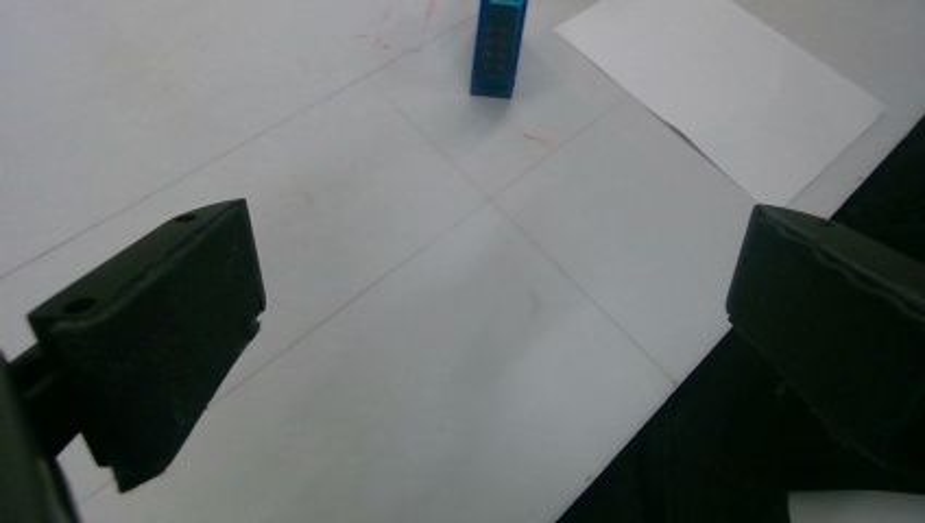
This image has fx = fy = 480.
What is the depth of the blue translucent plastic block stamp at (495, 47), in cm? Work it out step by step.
Actual size ≈ 1.8 cm
Edge pixels: (477, 45), (518, 50)
Size in pixels = √((518 − 477)² + (50 − 45)²) = 41 px
Distance from the camera = focal length × actual size ÷ size in pixels = 480 × 1.8 ÷ 41 = 21.1 cm
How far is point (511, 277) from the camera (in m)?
0.193
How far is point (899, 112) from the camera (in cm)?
25.0
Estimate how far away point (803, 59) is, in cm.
26.1
